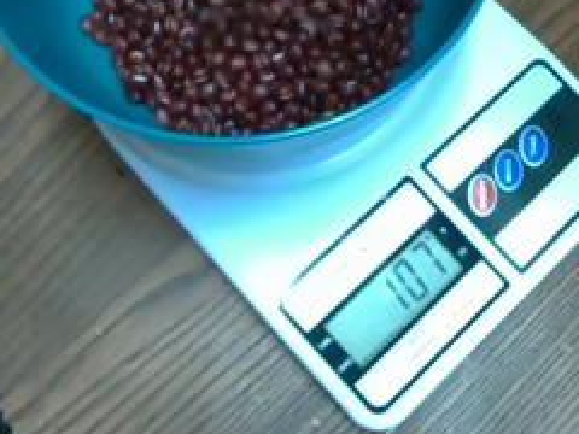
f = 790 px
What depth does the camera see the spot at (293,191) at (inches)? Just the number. 11.6
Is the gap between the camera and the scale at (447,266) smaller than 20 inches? yep
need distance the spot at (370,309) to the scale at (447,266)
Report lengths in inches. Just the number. 1.3
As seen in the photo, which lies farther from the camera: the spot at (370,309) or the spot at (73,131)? spot at (73,131)
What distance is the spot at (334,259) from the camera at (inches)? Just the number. 11.5
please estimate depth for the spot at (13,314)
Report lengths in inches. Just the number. 12.4
